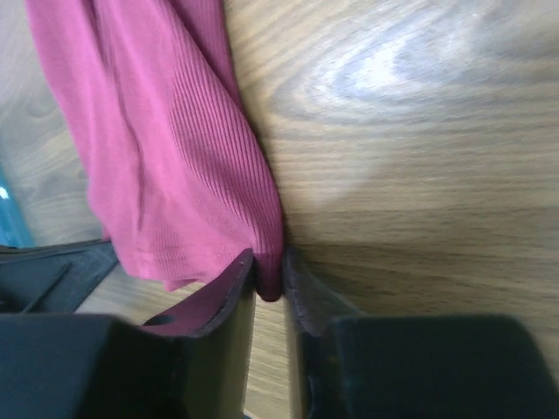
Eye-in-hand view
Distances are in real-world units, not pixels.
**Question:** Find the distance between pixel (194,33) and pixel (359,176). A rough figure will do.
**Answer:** 9 cm

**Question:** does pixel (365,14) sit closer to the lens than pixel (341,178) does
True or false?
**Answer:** true

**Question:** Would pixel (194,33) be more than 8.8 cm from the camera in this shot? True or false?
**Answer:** true

